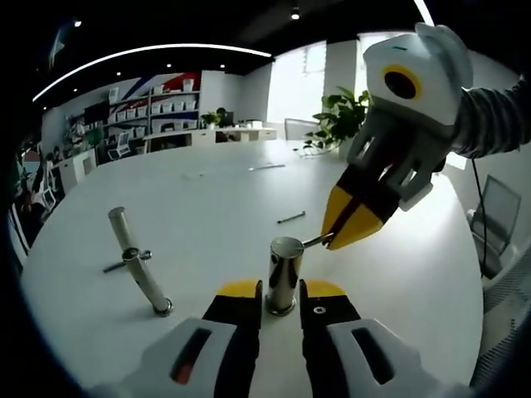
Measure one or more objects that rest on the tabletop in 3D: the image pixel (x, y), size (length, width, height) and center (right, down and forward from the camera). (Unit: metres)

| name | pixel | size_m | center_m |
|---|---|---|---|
| shiny metal cylinder | [286, 253] | [0.021, 0.018, 0.065] | [0.012, 0.058, 0.110] |

